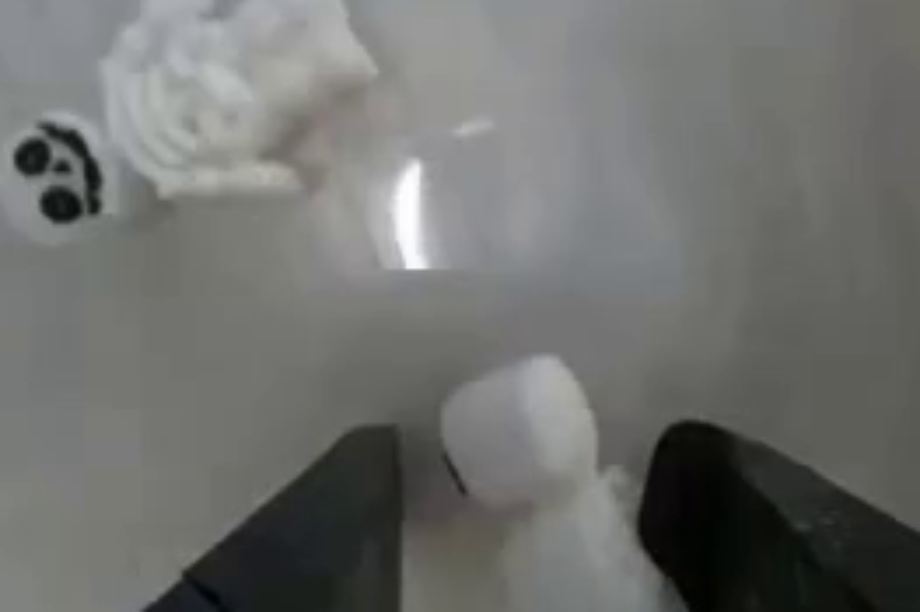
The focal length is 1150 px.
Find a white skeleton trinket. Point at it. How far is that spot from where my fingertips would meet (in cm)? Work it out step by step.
Where the fingertips would meet: pixel (577, 503), depth: about 10.9 cm
White skeleton trinket: pixel (561, 540), depth: about 10.0 cm
Ahead = object depth - fingertip depth = 10.0 - 10.9 = -0.9 cm
Right of the fingertips: about -0.2 cm
Down from the fingertips: about 0.2 cm
Straight-line distance = sqrt(ahead^2 + right^2 + down^2) = sqrt((-0.9)^2 + (-0.2)^2 + 0.2^2) = 0.9 cm
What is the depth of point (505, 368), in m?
0.10
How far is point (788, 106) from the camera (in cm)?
9.8
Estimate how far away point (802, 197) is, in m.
0.10
